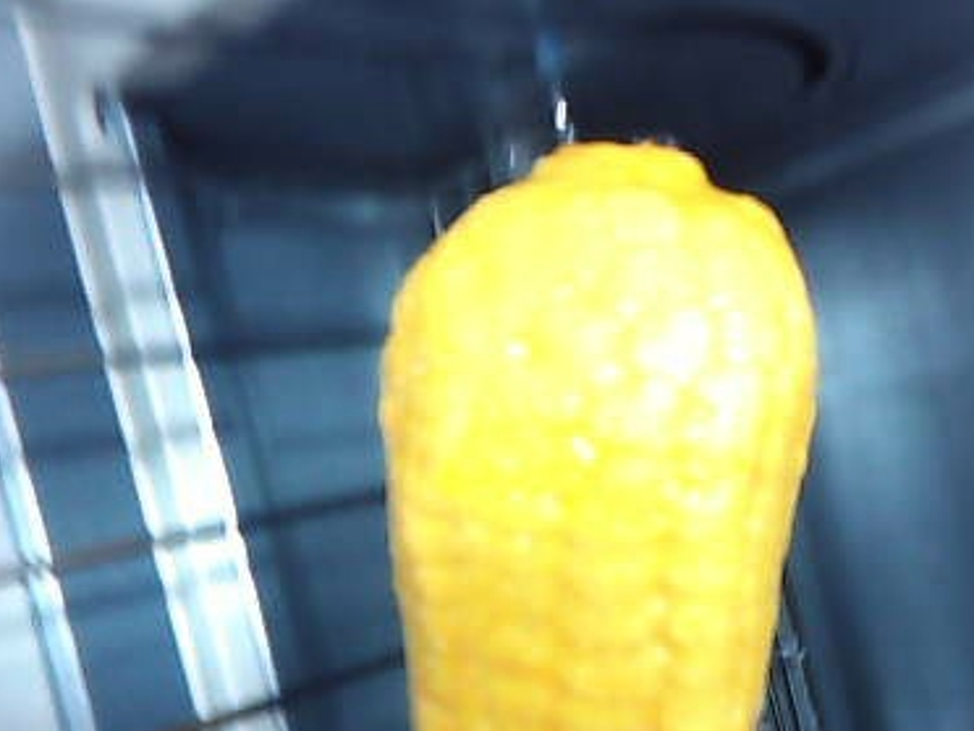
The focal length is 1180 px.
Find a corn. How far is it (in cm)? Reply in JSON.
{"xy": [600, 370], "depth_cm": 8.7}
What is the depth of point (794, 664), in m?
0.33
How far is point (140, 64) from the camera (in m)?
0.17
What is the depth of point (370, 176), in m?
0.24
